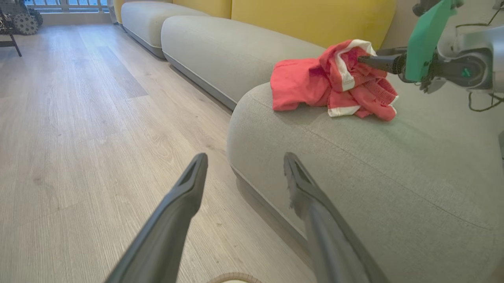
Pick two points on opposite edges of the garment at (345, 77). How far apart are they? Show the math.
Real size ≈ 23.6 cm
Edges: (273, 72), (387, 81)
Size in the image = sqrt((387 - 273)^2 + (81 - 72)^2) = 114 px
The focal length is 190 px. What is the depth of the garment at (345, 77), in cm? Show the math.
Distance from the camera = focal length * real size / size in the image = 190 * 23.6 / 114 = 39.3 cm
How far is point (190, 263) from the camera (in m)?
0.461
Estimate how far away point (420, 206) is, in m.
0.272
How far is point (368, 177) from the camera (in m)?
0.307
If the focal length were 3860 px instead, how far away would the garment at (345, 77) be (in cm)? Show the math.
Distance from the camera = focal length * real size / size in the image = 3860 * 23.6 / 114 = 799.1 cm
